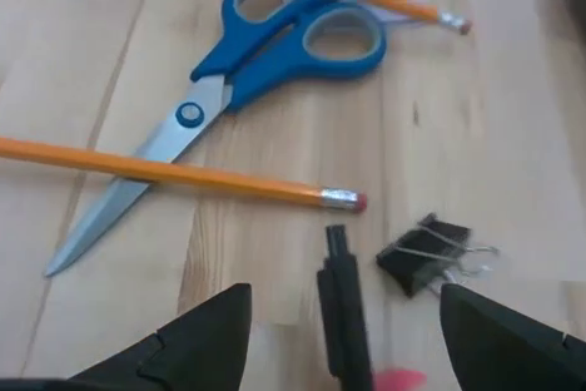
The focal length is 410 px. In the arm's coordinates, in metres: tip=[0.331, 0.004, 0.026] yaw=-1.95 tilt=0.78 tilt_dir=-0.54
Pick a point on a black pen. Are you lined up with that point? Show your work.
Black pen: at (343, 328)
Where the gripper would land if lowered vertically: (342, 301)
Gap right in the picture ≈ 0.001 m
Gap up in the picture ≈ -0.007 m
Picture right, in the arm's axes = (cos(yaw), sin(yaw)) = (cos(-1.95), sin(-1.95)) = (-0.370, -0.929)
Picture up, in the arm's axes = (-sin(yaw), cos(yaw)) = (0.929, -0.370)
Move = gap right × picture right + gap up × picture up = 0.001 × (-0.370, -0.929) + (-0.007) × (0.929, -0.370) = (-0.007, 0.002) m
Target = tip + move = (0.331, 0.004) + (-0.007, 0.002) = (0.324, 0.006) m
Distance to move = √((-0.007)² + 0.002²) = 0.007 m
Lined up (within 0.02 m)? 0.007 < 0.02, so yes
